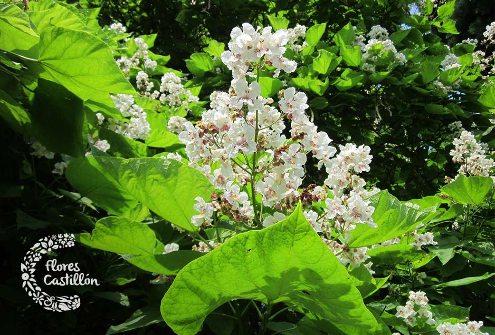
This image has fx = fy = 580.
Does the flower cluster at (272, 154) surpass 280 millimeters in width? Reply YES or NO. NO
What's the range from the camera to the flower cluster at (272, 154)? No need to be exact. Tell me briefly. 691 millimeters, roughly.
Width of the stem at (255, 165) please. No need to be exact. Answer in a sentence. I'd say 5 millimeters.
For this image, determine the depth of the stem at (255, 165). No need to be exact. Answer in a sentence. I'd estimate 719 millimeters.
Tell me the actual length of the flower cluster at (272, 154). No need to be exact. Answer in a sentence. I make the flower cluster at (272, 154) about 307 millimeters.
